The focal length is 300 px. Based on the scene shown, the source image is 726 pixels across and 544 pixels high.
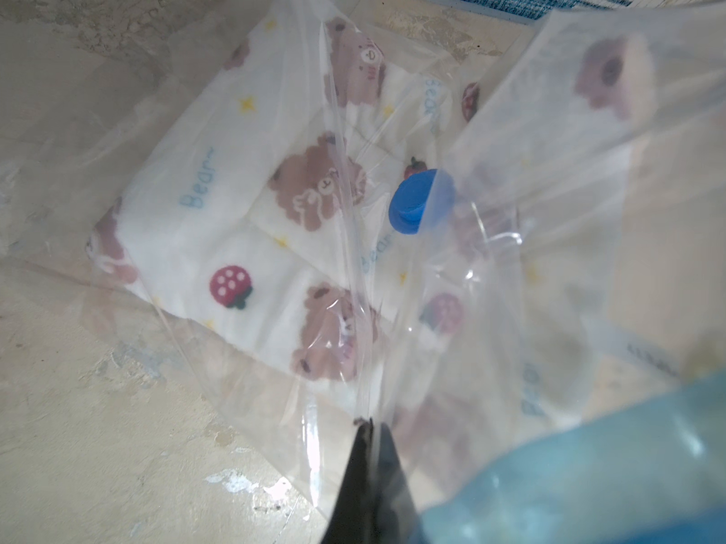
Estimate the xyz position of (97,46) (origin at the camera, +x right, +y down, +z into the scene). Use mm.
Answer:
(-225, -181, 271)

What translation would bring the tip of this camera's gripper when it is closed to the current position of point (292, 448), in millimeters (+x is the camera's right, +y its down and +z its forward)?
(-67, 96, 179)

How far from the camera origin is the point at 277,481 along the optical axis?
0.891 ft

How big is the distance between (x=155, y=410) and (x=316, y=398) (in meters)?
0.128

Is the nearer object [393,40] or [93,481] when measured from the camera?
[93,481]

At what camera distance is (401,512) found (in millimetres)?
63

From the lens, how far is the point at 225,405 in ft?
0.878

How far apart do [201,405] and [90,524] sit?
106 mm

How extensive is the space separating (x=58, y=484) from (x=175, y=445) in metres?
0.079

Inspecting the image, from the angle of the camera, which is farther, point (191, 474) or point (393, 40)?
point (393, 40)

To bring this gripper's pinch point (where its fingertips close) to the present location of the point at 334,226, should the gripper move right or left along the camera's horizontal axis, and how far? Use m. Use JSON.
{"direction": "left", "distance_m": 0.031}

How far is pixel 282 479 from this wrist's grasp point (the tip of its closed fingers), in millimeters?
226

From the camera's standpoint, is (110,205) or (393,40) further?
(393,40)

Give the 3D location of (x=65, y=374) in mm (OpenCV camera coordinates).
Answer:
(-228, 74, 251)

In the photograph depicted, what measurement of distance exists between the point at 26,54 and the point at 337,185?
26.7 centimetres

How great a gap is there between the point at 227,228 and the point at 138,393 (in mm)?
142

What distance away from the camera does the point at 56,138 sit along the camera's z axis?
26.0cm

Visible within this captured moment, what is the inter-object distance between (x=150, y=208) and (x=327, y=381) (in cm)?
19.6

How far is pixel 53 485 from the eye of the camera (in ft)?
0.806

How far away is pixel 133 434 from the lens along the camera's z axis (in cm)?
25.6

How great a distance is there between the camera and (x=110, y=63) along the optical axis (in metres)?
0.272

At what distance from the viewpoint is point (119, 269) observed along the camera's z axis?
254 mm

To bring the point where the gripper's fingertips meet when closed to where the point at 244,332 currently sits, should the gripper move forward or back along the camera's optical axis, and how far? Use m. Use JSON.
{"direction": "forward", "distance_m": 0.170}

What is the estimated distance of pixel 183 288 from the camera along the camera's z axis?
10.21 inches

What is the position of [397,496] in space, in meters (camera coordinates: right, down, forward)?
(0.008, 0.046, 0.067)
